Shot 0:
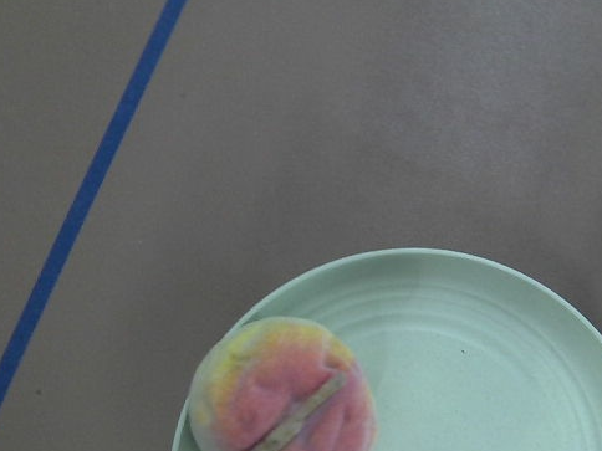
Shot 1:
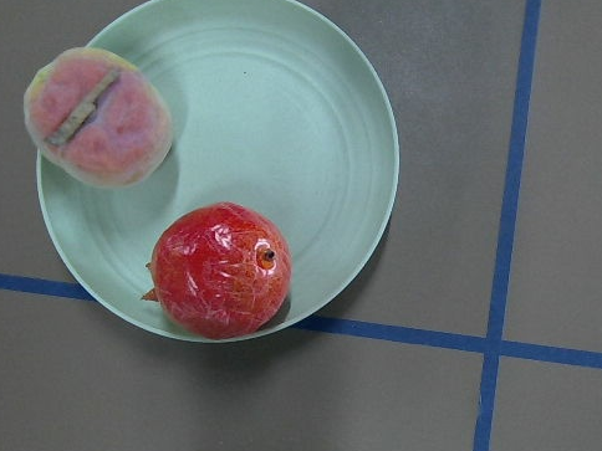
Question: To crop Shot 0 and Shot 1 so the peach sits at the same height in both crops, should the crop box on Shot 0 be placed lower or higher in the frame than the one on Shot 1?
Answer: lower

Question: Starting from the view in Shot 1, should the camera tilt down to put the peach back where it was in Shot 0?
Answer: no

